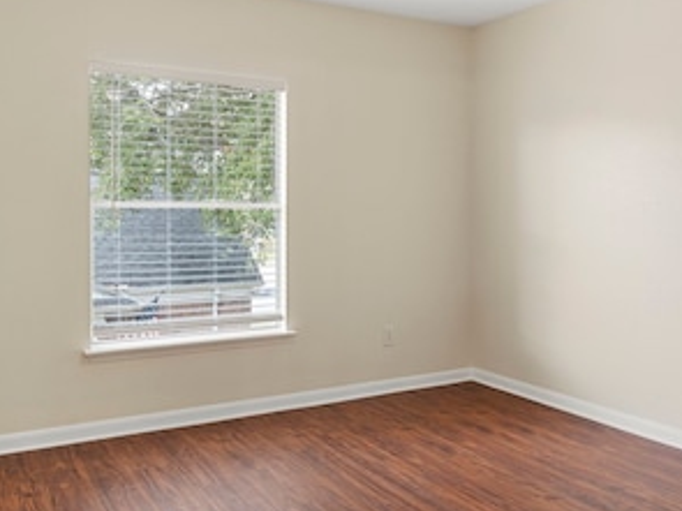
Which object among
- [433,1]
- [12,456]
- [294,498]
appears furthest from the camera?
[433,1]

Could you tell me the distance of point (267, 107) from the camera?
4.55 m

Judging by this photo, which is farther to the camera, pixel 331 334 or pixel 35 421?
pixel 331 334

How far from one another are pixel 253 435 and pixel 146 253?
46.6 inches

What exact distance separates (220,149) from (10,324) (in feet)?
4.82

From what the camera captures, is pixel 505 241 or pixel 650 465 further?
pixel 505 241

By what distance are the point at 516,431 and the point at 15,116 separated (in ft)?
10.3

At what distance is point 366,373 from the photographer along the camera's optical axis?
4894 millimetres

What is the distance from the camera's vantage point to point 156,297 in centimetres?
428

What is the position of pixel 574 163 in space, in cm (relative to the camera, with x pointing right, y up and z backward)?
(143, 57, -433)

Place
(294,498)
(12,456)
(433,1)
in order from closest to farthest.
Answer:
1. (294,498)
2. (12,456)
3. (433,1)

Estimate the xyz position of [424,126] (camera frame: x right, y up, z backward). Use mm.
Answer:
(591, 907, -5026)

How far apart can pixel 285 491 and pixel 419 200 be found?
239cm

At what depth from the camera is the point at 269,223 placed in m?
4.59

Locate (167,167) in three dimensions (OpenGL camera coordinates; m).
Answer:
(-0.98, 0.51, -4.25)

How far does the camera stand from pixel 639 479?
327cm

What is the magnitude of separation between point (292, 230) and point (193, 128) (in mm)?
856

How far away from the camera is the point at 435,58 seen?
505 centimetres

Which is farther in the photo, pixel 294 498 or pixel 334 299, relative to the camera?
pixel 334 299

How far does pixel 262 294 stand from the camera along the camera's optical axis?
15.1ft

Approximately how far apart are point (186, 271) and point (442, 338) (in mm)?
1887

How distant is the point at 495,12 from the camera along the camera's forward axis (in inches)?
187

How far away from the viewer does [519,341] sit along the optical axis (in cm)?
484
